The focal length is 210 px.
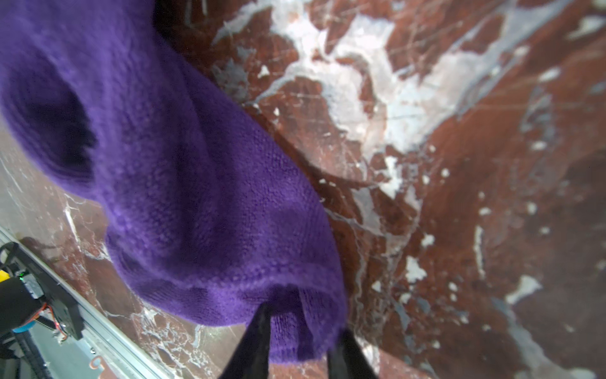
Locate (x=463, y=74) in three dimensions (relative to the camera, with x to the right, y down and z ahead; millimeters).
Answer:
(43, -28, 55)

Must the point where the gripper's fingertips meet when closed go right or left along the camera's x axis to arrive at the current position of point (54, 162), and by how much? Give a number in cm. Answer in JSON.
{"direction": "left", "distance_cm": 8.1}

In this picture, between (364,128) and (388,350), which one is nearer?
(364,128)

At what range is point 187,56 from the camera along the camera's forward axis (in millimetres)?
91

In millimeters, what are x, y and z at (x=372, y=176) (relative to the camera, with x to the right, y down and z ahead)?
(26, -5, 72)

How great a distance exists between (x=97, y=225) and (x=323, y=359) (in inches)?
8.05

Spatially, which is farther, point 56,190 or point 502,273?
point 56,190

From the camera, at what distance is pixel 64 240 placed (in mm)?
233

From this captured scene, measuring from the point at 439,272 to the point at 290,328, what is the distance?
6.1cm

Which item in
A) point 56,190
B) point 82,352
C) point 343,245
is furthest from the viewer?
point 82,352

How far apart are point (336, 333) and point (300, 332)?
2.0cm

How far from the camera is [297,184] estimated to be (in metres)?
0.07

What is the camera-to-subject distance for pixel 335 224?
0.274 feet

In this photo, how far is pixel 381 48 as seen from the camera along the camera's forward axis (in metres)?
0.06

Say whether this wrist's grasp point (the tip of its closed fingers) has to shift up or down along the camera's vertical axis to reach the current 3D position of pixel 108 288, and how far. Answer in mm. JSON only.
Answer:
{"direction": "down", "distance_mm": 42}

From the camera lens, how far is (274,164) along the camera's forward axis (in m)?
0.08

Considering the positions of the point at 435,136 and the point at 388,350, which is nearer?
the point at 435,136

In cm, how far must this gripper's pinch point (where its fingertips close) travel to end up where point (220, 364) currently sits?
10.7

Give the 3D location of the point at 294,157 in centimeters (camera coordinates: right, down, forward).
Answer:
(0.0, -1.2, 8.3)

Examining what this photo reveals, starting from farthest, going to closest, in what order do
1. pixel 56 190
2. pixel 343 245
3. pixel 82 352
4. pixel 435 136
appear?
pixel 82 352 → pixel 56 190 → pixel 343 245 → pixel 435 136

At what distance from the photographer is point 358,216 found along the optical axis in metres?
0.08

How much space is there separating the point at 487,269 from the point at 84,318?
43.1 cm

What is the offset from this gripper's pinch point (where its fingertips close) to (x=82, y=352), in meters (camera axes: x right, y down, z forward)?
(-0.331, 0.186, 0.238)

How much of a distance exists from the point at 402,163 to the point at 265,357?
7.7 cm

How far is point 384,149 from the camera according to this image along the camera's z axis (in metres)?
0.07

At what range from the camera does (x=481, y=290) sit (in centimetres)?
6.7

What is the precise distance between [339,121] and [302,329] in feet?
0.25
